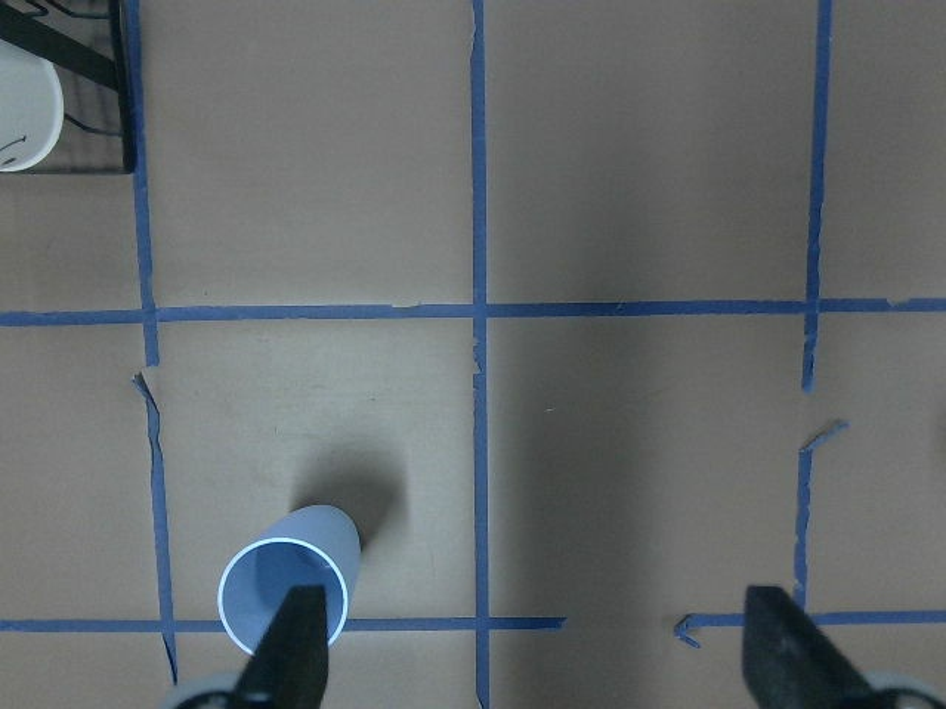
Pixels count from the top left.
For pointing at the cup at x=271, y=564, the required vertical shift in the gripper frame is down.
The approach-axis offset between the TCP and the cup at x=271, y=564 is 30.4 centimetres.
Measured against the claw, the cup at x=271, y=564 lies left.
